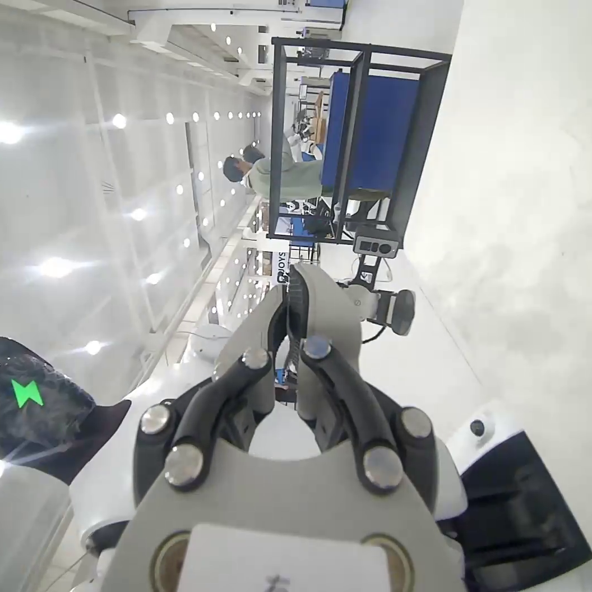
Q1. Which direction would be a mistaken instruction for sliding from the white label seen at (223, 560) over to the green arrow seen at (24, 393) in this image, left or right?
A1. right

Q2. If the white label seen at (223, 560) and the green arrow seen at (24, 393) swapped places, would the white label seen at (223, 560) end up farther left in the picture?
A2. yes

